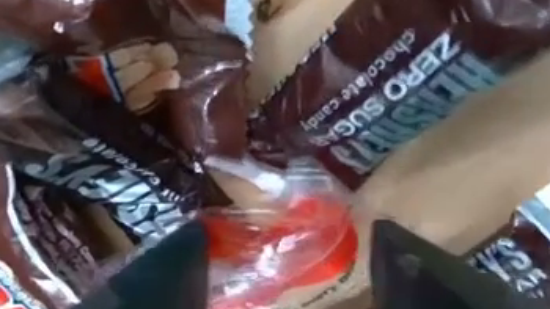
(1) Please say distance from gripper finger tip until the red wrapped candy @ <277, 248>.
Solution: roughly 0.3 in
